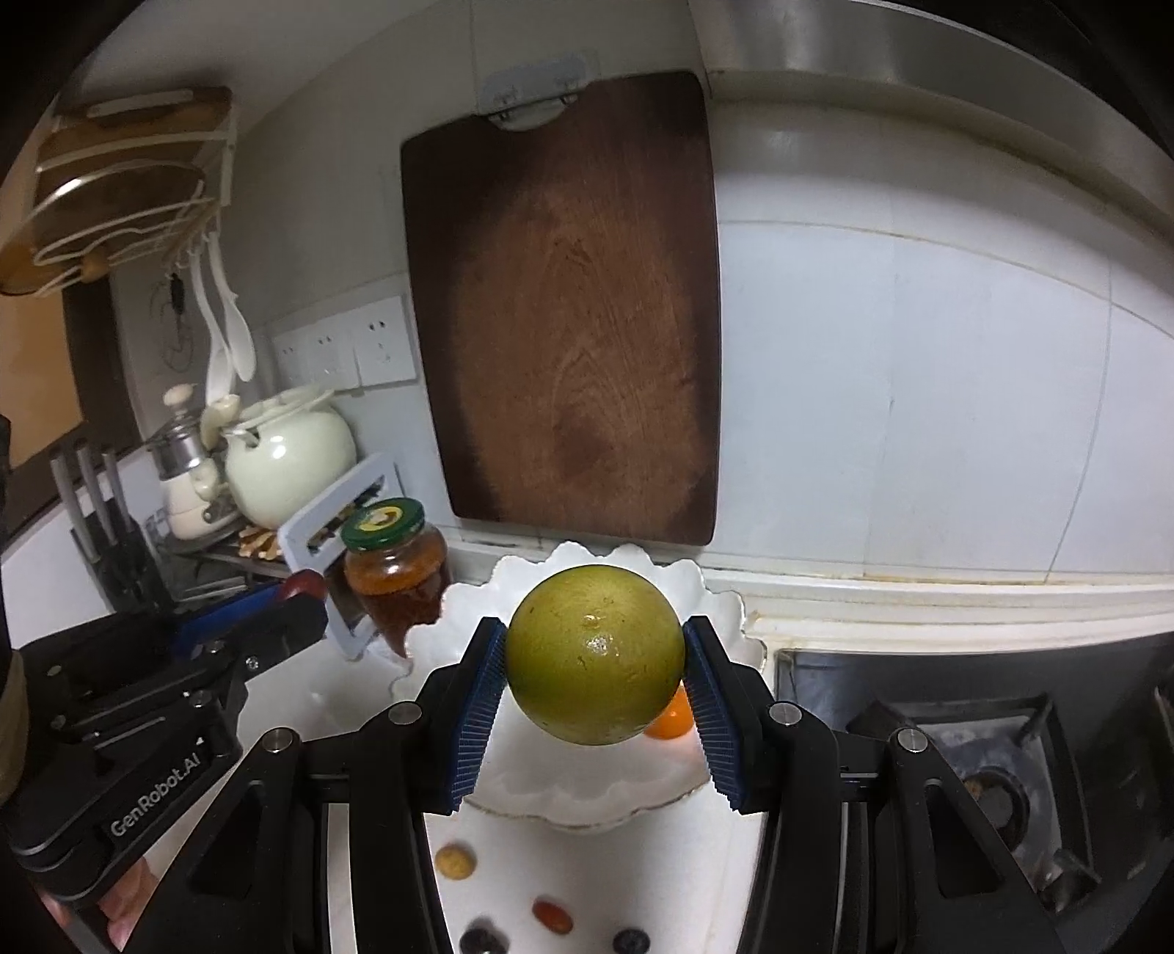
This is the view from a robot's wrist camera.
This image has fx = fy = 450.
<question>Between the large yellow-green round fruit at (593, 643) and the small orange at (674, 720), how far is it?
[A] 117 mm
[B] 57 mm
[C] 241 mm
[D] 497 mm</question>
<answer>C</answer>
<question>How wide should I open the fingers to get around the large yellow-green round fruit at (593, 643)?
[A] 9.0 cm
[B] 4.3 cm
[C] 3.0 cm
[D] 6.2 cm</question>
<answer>B</answer>
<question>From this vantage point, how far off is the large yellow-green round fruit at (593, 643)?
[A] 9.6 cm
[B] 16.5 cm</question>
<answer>A</answer>
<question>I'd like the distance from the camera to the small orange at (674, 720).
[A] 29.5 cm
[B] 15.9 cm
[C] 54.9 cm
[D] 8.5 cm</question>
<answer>A</answer>
